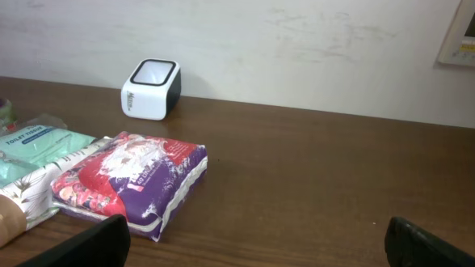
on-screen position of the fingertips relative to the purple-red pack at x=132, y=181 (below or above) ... below
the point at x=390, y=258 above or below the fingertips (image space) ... below
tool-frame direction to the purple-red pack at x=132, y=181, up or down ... down
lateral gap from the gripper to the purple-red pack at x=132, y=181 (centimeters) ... 13.1 to the left
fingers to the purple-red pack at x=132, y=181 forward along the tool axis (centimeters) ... 15.5
